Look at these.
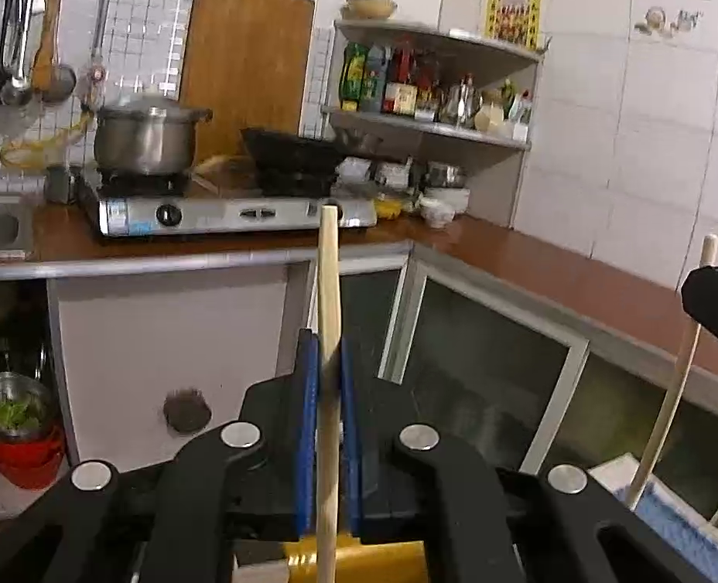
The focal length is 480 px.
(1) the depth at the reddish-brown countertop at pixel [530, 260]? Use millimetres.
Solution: 1301
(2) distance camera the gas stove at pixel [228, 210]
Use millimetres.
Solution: 989
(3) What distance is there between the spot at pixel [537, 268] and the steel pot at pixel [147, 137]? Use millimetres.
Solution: 1034
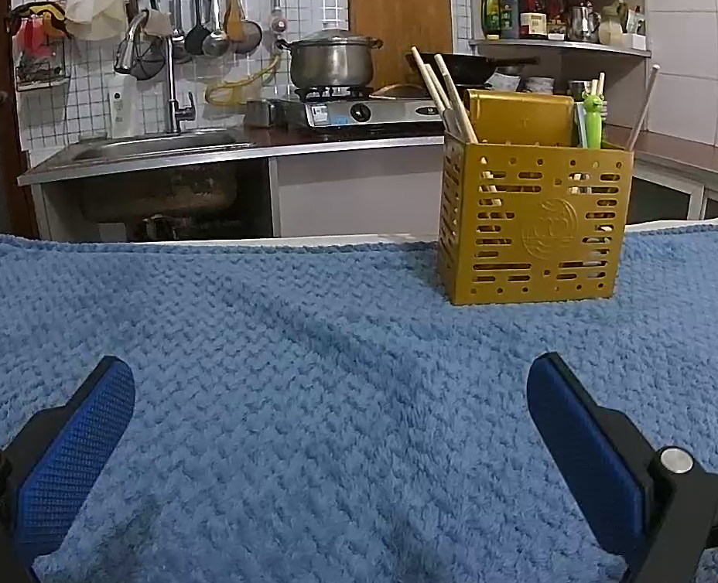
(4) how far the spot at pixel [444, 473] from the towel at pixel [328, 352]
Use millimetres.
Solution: 123
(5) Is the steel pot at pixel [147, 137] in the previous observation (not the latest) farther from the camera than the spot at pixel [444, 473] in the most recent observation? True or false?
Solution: true
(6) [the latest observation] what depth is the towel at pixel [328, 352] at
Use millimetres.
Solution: 315
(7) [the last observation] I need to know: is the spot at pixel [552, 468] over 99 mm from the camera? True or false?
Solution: true
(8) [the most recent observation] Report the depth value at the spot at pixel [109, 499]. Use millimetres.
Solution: 192
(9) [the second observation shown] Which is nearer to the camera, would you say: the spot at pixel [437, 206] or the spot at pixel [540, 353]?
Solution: spot at pixel [540, 353]
